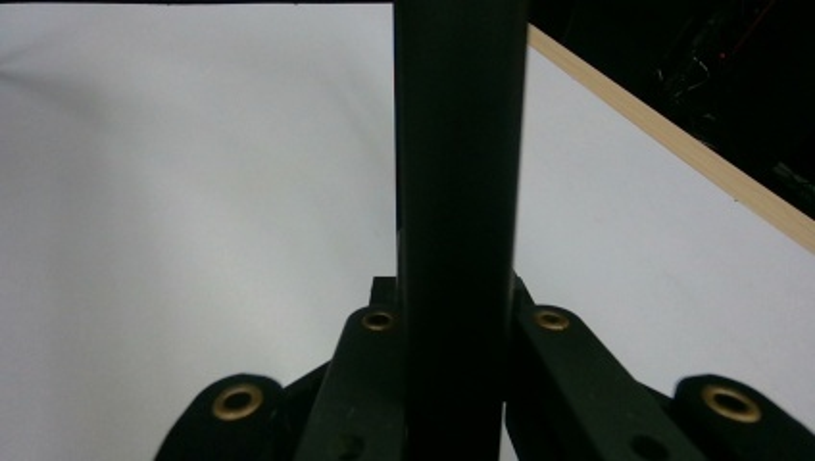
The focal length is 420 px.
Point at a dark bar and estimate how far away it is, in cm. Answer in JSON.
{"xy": [460, 35], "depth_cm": 4.3}
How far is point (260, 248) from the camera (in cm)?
22.9
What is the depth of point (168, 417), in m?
0.166
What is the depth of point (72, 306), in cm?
18.9
